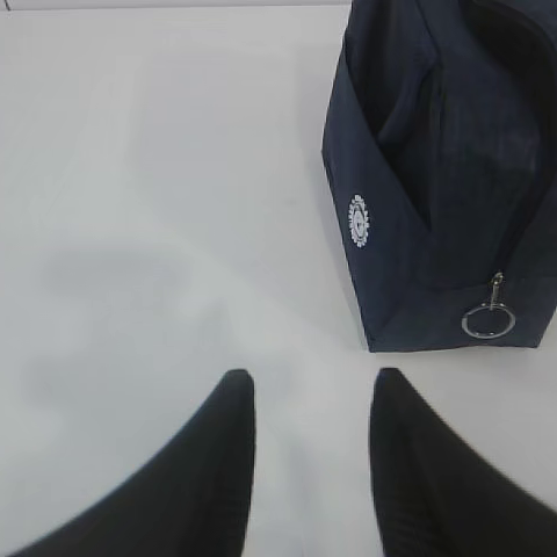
To aim at the bag located at (489, 127), where should the TCP go, across and up or down? Roughly is fine.
Right: 8 centimeters and up: 4 centimeters
Distance of the bag located at (489, 127) from the lens? Roughly is fine.
26 centimeters
Q: lateral offset of the small white round logo located at (356, 209) from the end effector's fingertips. Roughly is fine.
Right: 3 centimeters
After a 10 centimeters push forward along its pointing axis, is the end effector still shy of the small white round logo located at (356, 209)? Return a boolean.
True
